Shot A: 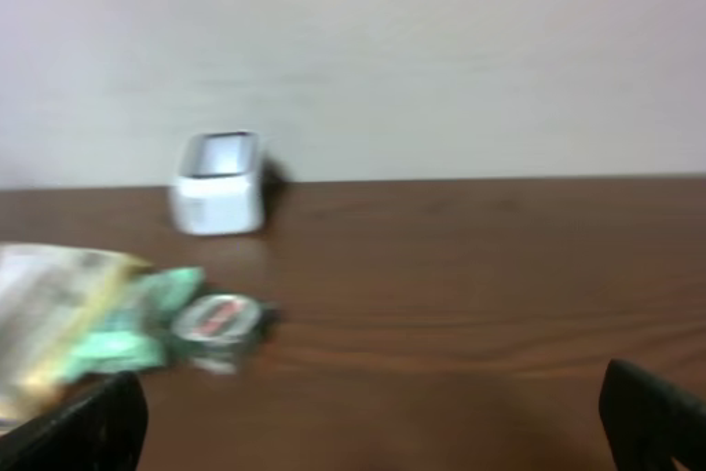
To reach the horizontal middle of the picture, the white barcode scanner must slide right.
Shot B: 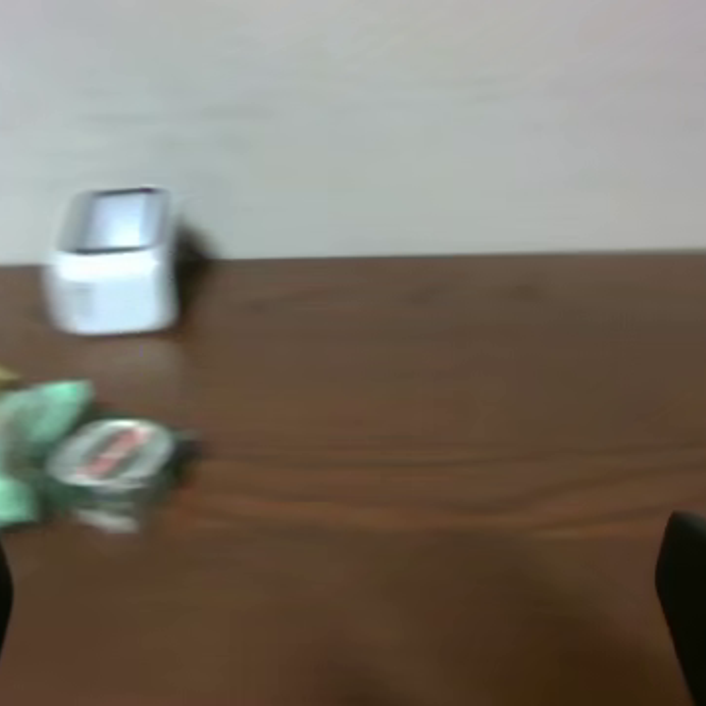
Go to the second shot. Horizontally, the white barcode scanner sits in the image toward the left.
